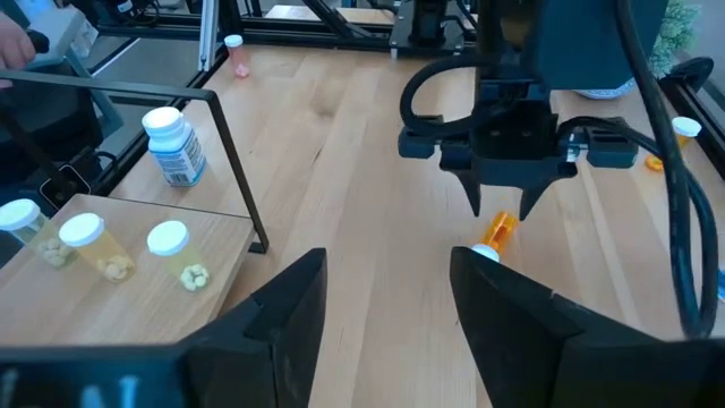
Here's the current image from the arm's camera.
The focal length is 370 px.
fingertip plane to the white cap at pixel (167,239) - 13.4 cm.
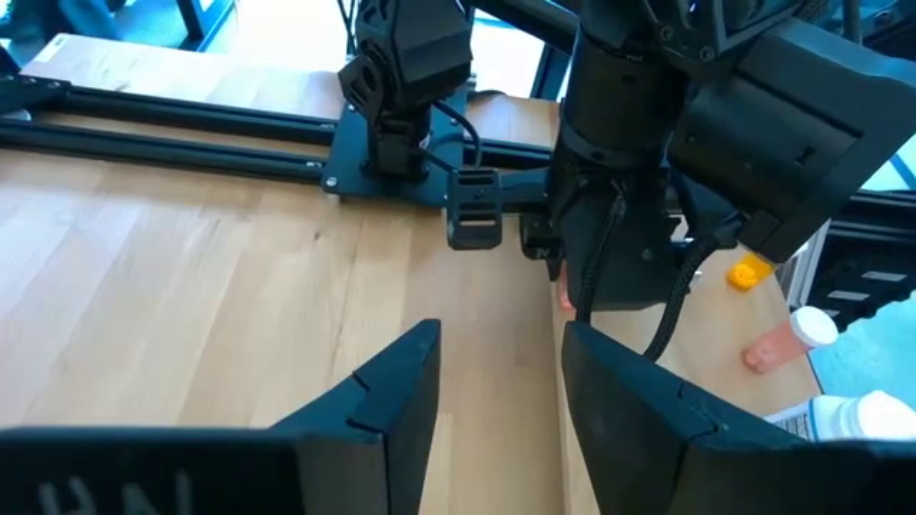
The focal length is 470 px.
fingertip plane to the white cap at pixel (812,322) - 17.2 cm.
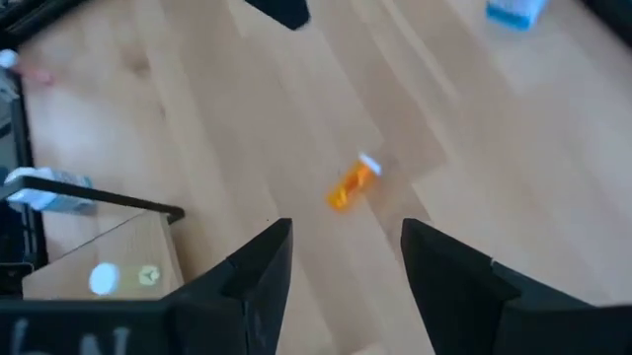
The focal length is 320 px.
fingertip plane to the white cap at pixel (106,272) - 13.5 cm.
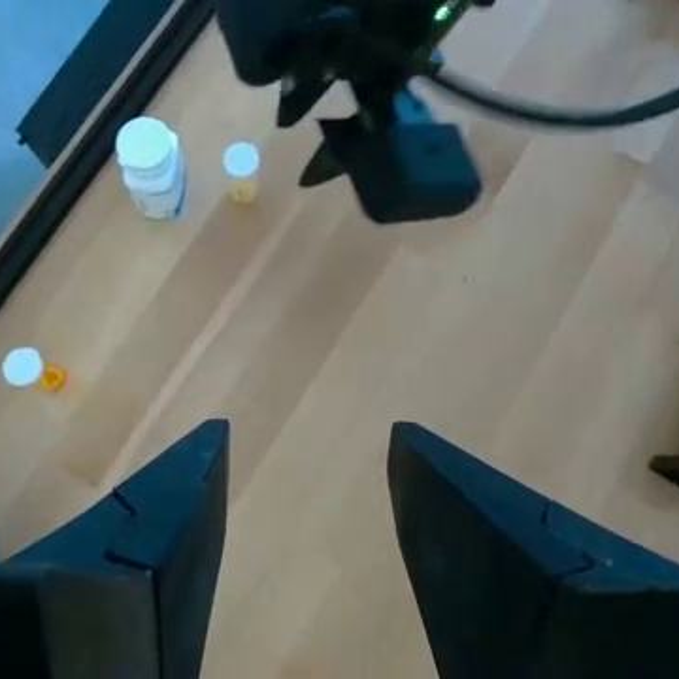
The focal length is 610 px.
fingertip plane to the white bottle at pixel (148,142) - 34.9 cm.
